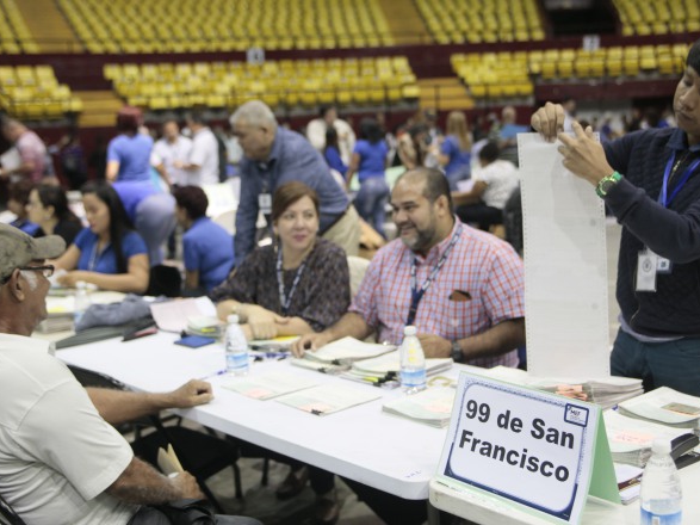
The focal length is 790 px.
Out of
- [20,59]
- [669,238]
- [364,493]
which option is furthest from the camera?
[20,59]

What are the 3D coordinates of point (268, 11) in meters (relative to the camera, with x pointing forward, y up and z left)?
(21.29, 6.74, 2.17)

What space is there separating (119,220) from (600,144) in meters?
3.38

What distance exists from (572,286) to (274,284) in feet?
5.60

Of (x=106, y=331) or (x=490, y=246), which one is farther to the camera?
(x=106, y=331)

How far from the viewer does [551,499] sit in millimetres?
1597

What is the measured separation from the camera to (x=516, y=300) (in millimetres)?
2878

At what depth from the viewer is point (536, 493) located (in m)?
1.63

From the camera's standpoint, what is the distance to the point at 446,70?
19.5 metres

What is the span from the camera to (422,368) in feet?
8.13

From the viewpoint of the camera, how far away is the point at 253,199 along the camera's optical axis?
15.5ft

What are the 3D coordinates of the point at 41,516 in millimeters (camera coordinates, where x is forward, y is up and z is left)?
(1917, -605, 737)

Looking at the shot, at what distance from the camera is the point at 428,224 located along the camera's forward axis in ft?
9.87

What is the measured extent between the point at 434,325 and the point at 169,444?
1046 millimetres

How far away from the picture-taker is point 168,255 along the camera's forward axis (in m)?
9.30

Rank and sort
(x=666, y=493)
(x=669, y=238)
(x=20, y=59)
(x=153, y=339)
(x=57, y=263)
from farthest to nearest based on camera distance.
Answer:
(x=20, y=59) > (x=57, y=263) > (x=153, y=339) > (x=669, y=238) > (x=666, y=493)

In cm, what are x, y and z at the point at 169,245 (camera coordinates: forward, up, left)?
(926, 20, 209)

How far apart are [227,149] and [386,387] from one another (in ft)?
33.0

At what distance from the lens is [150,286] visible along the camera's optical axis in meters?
4.73

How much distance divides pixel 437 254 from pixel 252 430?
1114mm

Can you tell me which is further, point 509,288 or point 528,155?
point 509,288

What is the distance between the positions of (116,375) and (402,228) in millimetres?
1188

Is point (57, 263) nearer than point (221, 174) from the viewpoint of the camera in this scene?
Yes
